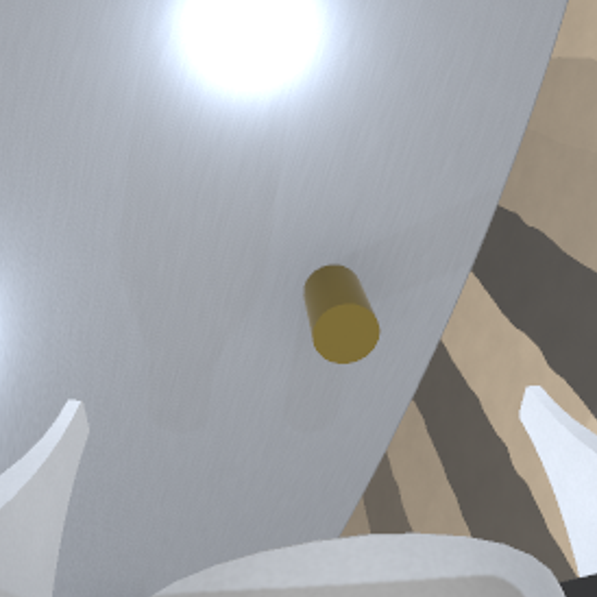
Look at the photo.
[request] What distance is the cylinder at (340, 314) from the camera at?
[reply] The cylinder at (340, 314) sits about 23 cm away.
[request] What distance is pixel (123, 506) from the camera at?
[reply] Pixel (123, 506) sits about 33 cm away.
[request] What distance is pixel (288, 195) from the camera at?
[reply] Pixel (288, 195) sits about 25 cm away.
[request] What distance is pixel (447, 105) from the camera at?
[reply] Pixel (447, 105) sits about 24 cm away.
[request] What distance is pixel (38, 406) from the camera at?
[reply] Pixel (38, 406) sits about 29 cm away.
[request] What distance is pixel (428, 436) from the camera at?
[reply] Pixel (428, 436) sits about 101 cm away.
